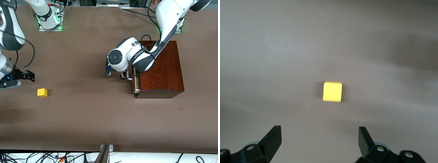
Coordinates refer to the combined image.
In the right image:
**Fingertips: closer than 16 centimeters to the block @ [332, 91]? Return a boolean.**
false

